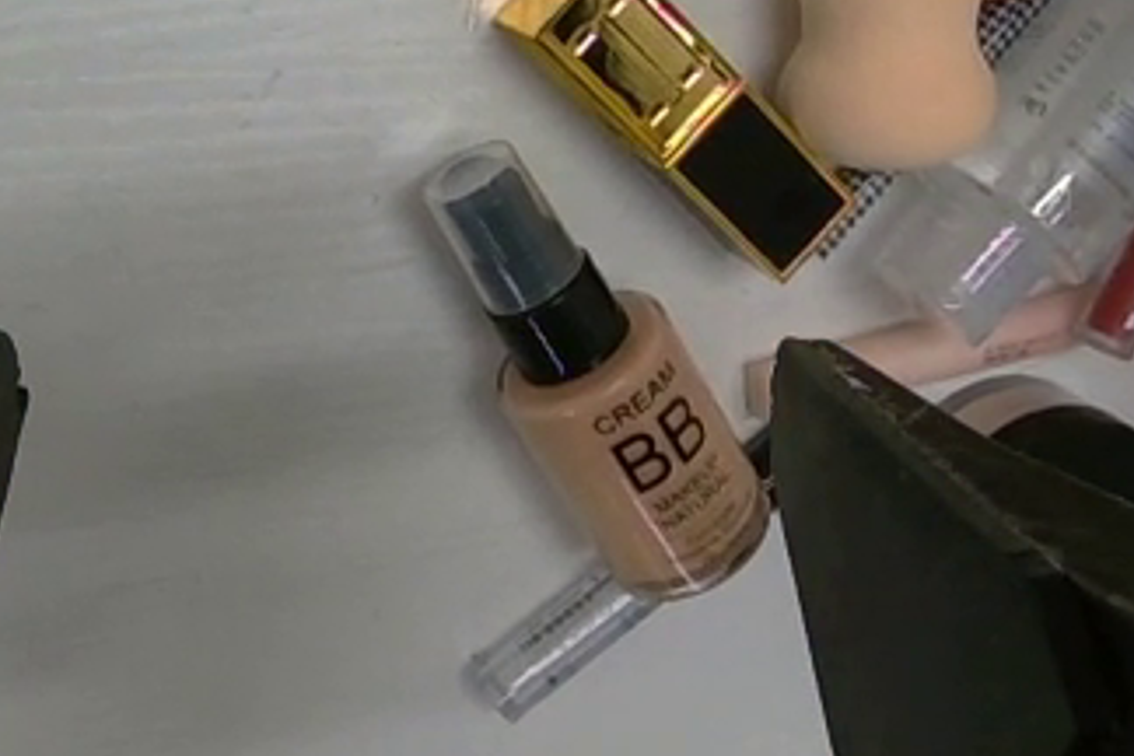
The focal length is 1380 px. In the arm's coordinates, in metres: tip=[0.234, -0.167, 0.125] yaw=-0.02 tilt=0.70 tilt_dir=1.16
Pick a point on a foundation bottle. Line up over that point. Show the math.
Foundation bottle: at (607, 393)
Going straight down, the gripper lands at: (226, 162)
Error right in the picture ≈ 0.063 m
Error up in the picture ≈ -0.041 m
Picture right, in the arm's axes = (cos(yaw), sin(yaw)) = (cos(-0.02), sin(-0.02)) = (1.000, -0.020)
Picture up, in the arm's axes = (-sin(yaw), cos(yaw)) = (0.020, 1.000)
Move = error right × picture right + error up × picture up = 0.063 × (1.000, -0.020) + (-0.041) × (0.020, 1.000) = (0.062, -0.042) m
Target = tip + move = (0.234, -0.167) + (0.062, -0.042) = (0.296, -0.209) m
Distance to move = √(0.062² + (-0.042)²) = 0.075 m
Lined up already (within 0.02 m)? 0.075 ≥ 0.02, so no
